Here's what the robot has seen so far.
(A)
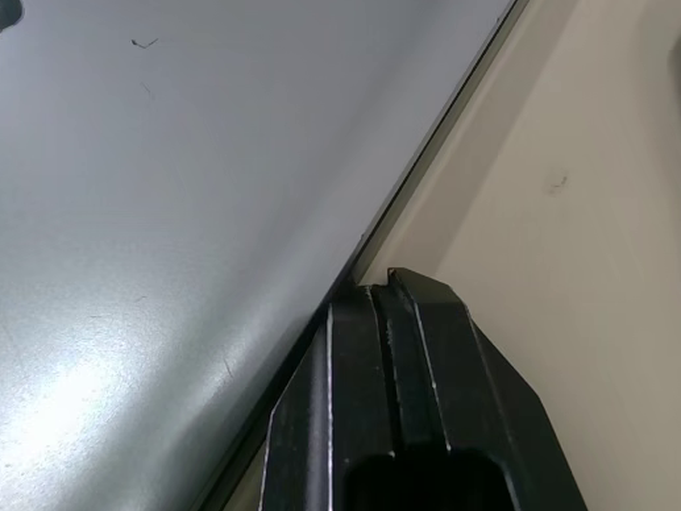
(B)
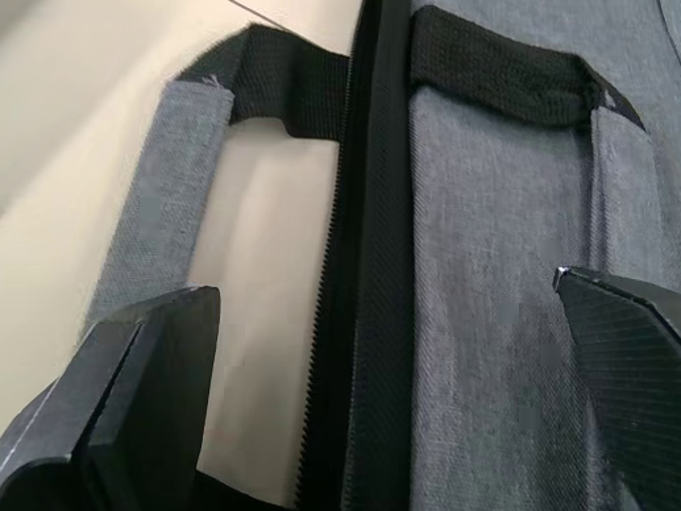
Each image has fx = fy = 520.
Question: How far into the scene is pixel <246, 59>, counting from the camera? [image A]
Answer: 4.2 in

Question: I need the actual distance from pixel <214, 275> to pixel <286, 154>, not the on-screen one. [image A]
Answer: 1.1 in

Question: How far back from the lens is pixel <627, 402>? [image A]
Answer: 3.6 in

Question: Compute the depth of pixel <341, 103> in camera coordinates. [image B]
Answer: 6.0 in

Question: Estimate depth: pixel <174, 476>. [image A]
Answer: 2.8 in

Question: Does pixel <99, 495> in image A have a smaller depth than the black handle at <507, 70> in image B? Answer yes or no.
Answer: Yes

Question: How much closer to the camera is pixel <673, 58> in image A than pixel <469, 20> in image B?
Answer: 1.2 in

